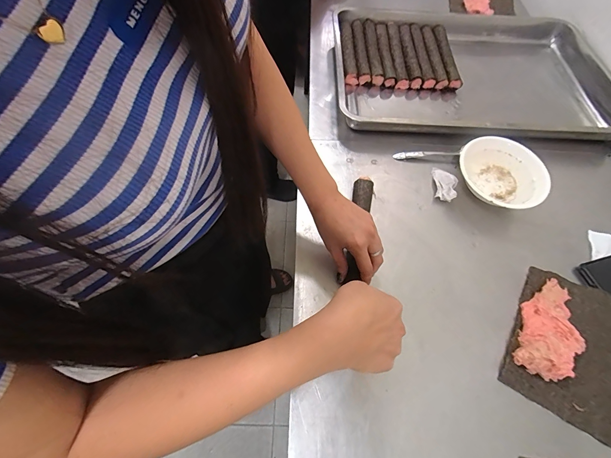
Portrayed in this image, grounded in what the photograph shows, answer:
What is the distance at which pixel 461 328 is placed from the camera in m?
0.438

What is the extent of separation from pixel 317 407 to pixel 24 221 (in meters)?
0.366

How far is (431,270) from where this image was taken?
47.8 cm

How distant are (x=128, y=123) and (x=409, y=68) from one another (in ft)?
2.261

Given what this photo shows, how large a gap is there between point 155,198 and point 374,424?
374mm

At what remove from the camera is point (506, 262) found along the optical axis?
0.494 meters

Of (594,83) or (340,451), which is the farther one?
(594,83)

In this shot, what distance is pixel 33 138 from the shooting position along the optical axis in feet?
0.412

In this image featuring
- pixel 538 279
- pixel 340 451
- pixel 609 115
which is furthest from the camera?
pixel 609 115

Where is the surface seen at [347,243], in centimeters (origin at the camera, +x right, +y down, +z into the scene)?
(5.4, 1.8, 40.5)

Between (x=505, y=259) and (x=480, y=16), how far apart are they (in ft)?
2.274

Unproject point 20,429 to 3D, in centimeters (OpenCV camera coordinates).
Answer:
(-15.7, 11.0, 17.2)

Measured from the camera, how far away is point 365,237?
0.401 meters

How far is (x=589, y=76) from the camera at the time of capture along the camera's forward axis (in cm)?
69.8

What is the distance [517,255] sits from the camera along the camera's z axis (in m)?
0.502

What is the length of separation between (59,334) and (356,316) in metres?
0.200

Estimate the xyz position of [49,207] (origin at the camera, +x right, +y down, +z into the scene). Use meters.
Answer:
(-0.107, -0.009, 0.131)

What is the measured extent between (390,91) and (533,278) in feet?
1.517

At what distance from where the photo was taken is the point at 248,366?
239 mm

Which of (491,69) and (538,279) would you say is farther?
(491,69)

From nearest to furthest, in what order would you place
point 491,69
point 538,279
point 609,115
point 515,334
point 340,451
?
point 340,451 → point 515,334 → point 538,279 → point 609,115 → point 491,69

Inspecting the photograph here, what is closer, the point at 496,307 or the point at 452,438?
the point at 452,438

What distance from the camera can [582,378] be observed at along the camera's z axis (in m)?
0.412
